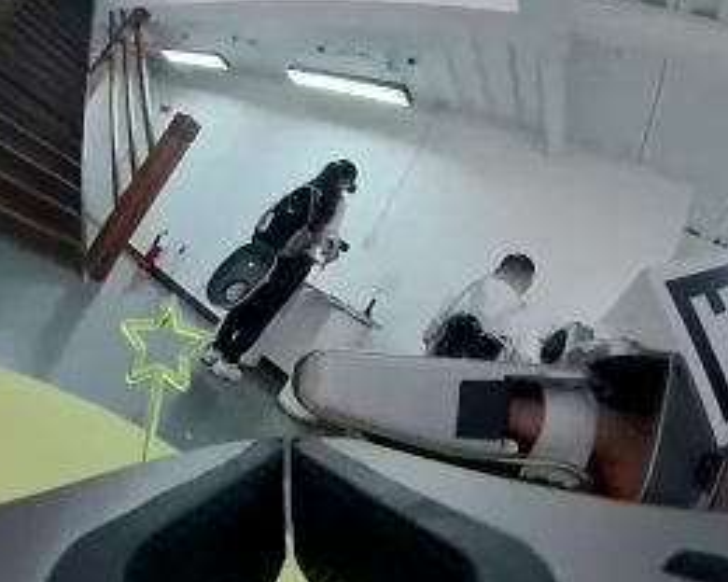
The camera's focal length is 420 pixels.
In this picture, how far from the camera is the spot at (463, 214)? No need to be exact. 2.9 m
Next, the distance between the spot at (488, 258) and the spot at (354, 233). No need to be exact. 1.0 m
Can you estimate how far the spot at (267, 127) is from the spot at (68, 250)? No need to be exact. 2.2 m
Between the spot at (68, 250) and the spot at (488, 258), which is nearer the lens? the spot at (68, 250)
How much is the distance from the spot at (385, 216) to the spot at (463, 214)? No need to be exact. 0.6 m
